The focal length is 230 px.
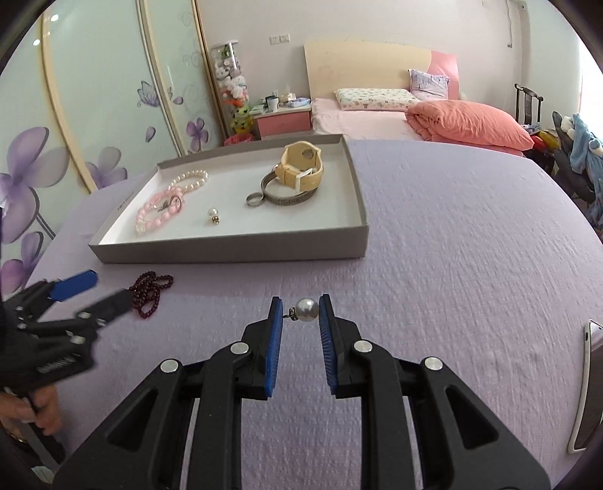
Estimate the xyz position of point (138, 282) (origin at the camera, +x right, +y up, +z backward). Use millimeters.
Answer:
(-167, -39, -196)

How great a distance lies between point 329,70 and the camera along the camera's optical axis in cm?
158.9

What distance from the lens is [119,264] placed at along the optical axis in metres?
0.221

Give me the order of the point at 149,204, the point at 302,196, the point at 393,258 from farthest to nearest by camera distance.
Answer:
1. the point at 149,204
2. the point at 302,196
3. the point at 393,258

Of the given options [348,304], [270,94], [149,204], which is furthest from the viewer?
[270,94]

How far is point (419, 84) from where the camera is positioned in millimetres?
1485

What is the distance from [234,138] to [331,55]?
3.755ft

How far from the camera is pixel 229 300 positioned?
0.175m

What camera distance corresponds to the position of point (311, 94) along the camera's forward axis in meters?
1.763

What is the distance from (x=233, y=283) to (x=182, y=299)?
50 millimetres

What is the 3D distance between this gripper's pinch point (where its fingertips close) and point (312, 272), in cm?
5.8

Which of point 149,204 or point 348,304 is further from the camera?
point 149,204

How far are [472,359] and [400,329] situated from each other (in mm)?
61

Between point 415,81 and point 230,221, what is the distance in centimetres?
217.2

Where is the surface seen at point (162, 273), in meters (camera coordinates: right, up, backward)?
(-0.138, -0.029, -0.204)

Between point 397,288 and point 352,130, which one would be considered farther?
point 352,130

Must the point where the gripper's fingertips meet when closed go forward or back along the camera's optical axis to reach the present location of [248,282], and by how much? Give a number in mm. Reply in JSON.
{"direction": "forward", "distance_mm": 56}

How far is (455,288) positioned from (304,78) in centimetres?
219.0

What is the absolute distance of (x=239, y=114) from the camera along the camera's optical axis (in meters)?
1.766

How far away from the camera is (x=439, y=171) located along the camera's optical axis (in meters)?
0.275

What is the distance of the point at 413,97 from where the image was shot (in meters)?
1.427

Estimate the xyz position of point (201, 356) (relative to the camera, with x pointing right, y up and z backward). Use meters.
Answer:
(-0.071, -0.080, -0.144)

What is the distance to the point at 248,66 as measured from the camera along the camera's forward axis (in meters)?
1.611

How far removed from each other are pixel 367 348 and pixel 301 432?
8.4 cm

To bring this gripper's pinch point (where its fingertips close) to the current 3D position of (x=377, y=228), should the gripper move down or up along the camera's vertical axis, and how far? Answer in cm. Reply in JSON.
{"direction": "up", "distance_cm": 5.2}

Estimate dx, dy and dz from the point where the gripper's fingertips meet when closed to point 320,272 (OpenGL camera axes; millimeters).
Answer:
(15, 15, -55)

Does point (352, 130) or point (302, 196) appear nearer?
point (302, 196)
